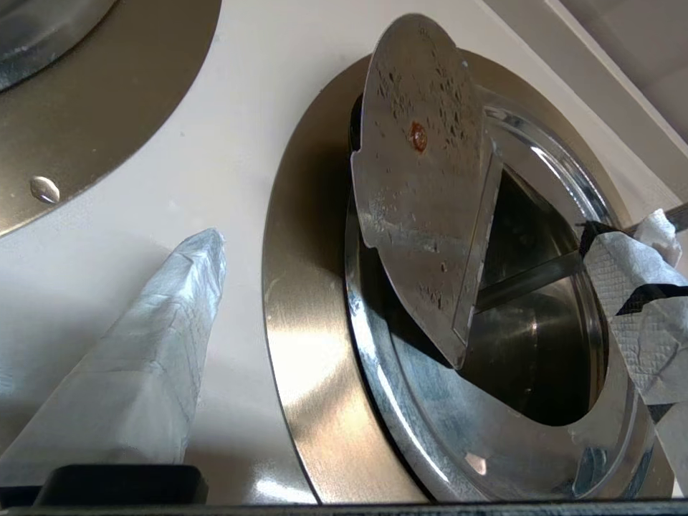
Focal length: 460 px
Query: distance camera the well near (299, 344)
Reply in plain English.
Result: Depth: 16.4 centimeters.
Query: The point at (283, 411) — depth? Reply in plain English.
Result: About 15.5 centimeters.
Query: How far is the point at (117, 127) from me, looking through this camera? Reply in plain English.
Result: Depth: 14.7 centimeters.
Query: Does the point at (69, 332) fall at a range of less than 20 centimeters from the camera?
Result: yes
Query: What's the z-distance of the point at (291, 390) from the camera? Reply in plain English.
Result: Around 15.8 centimeters.
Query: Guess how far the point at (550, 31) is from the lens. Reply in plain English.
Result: Depth: 30.0 centimeters.
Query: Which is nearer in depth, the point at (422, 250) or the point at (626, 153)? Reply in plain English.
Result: The point at (422, 250).
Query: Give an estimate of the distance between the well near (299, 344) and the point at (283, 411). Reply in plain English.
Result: About 2.3 centimeters apart.
